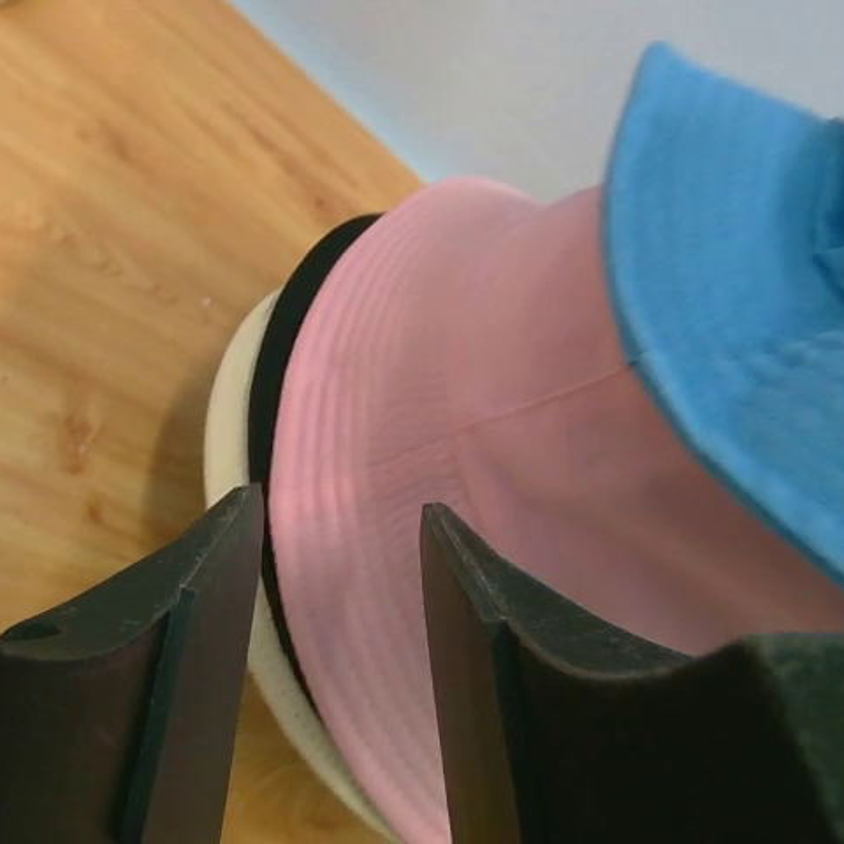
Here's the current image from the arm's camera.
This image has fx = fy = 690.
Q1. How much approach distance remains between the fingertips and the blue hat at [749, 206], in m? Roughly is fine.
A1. 0.06 metres.

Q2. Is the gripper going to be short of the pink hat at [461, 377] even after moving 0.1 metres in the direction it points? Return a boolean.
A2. False

